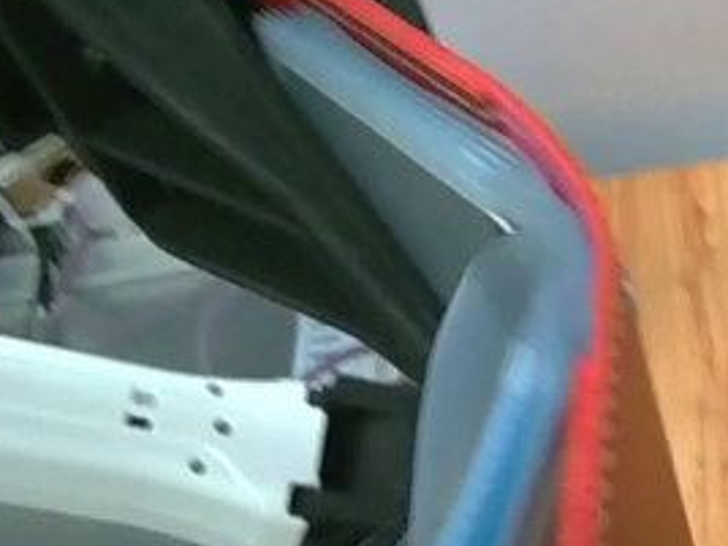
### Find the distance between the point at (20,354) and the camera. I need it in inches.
18.3 in

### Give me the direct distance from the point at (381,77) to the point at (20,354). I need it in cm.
33.5 cm

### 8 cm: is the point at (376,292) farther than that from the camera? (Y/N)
Y

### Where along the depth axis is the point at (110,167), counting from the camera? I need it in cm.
21.7 cm

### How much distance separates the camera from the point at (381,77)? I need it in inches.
6.2 in

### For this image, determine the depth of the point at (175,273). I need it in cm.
78.4 cm

